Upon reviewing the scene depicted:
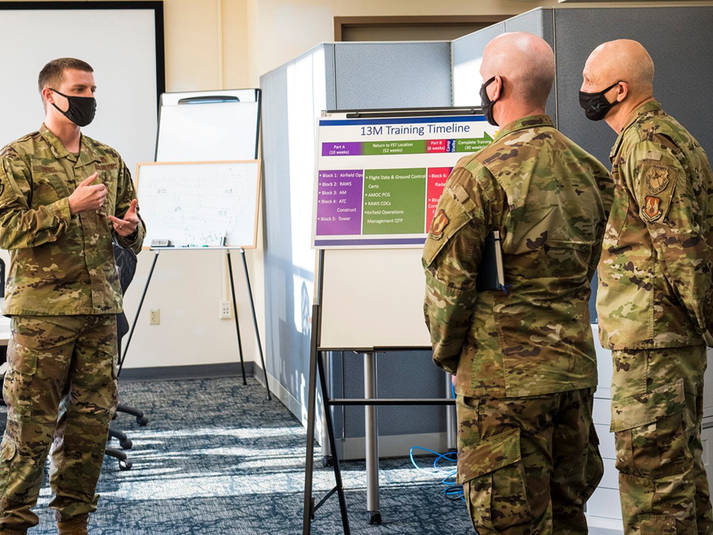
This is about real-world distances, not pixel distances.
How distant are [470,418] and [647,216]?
0.80 meters

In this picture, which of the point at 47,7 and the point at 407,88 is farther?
the point at 47,7

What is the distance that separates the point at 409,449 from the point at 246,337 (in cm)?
232

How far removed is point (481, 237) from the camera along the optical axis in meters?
1.81

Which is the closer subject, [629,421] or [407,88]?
[629,421]

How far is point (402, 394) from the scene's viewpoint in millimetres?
4059

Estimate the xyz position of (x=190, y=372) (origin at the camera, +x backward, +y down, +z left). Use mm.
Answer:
(-6067, 758, 1200)

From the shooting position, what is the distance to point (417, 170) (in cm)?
298

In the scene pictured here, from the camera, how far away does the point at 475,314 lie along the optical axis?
1878 millimetres

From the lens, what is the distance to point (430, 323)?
1.91 metres

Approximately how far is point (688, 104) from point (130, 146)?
3876 mm

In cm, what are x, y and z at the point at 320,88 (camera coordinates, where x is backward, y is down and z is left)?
(-410, -87, 17)

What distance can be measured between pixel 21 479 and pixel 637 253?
6.56 feet

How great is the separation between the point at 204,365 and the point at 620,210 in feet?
14.0

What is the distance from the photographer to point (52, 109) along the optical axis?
2.77 metres

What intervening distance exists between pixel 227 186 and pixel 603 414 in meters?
3.09

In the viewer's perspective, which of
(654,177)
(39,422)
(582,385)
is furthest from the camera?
(39,422)

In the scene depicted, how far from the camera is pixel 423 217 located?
297 cm

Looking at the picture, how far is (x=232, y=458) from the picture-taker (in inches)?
162

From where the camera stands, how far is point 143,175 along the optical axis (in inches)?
213

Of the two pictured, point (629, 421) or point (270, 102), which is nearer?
point (629, 421)

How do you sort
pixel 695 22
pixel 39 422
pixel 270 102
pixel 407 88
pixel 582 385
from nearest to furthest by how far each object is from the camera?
pixel 582 385 → pixel 39 422 → pixel 695 22 → pixel 407 88 → pixel 270 102

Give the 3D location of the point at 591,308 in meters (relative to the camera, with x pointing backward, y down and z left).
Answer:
(-3.12, 0.15, -0.87)
